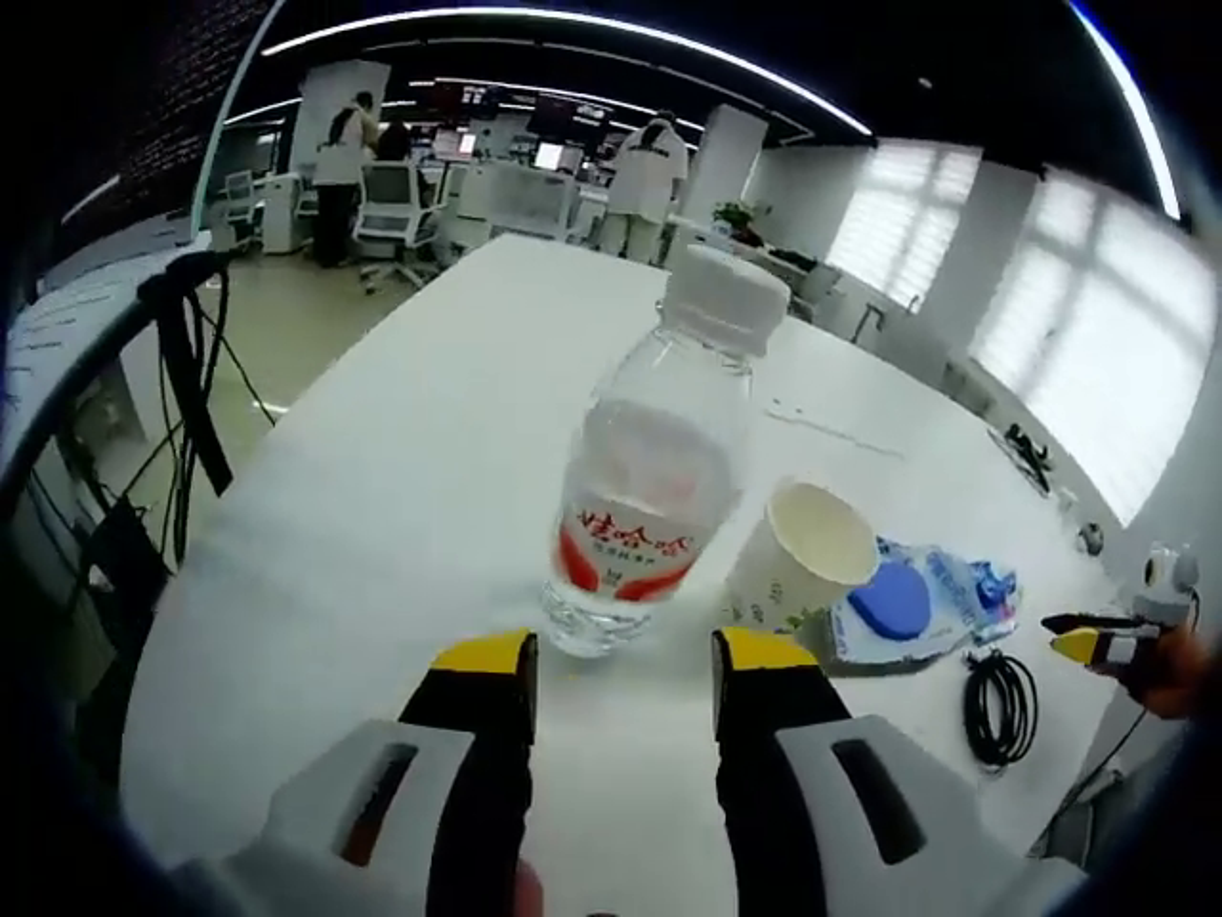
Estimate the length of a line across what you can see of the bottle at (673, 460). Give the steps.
True size ≈ 5.1 cm
Edge pixels: (577, 432), (742, 480)
Apparent size = √((742 - 577)² + (480 - 432)²) = 172 px
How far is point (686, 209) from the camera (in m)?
5.06
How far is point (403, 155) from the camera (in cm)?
161.0
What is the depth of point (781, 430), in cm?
43.5
